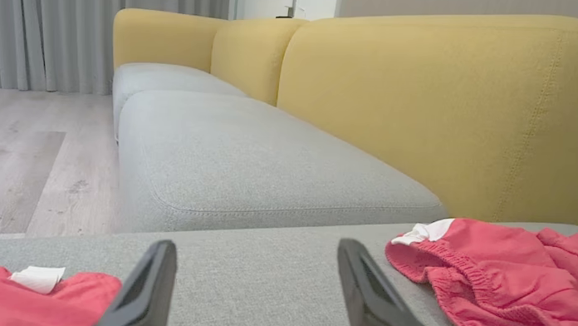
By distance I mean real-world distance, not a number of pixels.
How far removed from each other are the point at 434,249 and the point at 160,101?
102.5 cm

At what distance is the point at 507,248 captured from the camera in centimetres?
36.6

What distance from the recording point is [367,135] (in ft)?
3.583

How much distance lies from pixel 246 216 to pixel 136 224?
0.180m

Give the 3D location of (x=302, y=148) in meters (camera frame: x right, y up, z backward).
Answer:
(0.027, 0.028, -0.843)

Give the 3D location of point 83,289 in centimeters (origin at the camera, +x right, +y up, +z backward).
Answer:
(-13.1, -8.0, -24.0)

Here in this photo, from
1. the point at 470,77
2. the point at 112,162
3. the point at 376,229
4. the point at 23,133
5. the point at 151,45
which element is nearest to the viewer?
the point at 376,229

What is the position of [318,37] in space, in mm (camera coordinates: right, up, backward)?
(94, 407, -1419)

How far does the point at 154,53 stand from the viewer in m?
2.630

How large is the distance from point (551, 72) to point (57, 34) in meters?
3.363

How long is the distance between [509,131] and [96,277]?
2.317 feet

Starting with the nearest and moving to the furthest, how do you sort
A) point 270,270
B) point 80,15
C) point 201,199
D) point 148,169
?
point 270,270 < point 201,199 < point 148,169 < point 80,15

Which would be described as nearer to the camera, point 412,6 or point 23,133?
point 412,6

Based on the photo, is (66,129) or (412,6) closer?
(412,6)

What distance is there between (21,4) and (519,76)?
3396mm

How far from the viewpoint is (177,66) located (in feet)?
8.304

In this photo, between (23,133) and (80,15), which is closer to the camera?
(23,133)

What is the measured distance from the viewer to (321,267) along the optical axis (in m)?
0.355

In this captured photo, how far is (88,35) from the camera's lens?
3203mm

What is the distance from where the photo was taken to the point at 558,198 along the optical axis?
0.767 meters

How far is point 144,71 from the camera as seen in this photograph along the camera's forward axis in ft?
6.682

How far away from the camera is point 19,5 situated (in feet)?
9.705

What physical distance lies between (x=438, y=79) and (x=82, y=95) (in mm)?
2960
